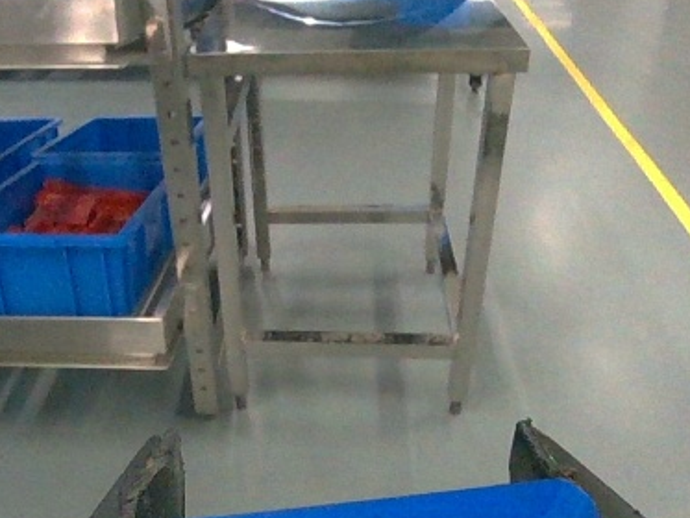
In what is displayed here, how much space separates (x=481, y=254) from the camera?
1.407m

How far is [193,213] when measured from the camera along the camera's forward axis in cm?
131.7

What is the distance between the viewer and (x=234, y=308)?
148.3 centimetres

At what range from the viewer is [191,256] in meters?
1.357

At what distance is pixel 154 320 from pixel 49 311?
19.7 centimetres

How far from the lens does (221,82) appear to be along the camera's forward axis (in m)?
1.245

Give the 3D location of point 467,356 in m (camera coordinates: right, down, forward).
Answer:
(0.245, 0.200, 1.540)

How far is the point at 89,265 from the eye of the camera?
124.9cm

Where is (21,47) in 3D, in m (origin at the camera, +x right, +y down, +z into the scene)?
(-0.453, -0.297, 1.026)

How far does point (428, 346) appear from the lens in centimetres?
152.1

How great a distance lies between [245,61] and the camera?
1206mm

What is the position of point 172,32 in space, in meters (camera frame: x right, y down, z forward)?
(-0.265, -0.348, 1.150)

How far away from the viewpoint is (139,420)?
1.573 meters
